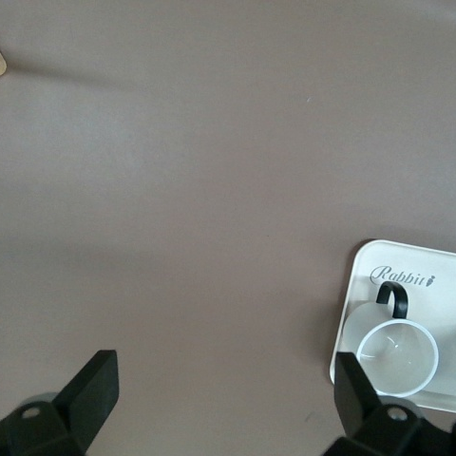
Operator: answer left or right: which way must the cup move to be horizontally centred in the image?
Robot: Left
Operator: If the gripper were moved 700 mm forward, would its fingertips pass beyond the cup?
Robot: Yep
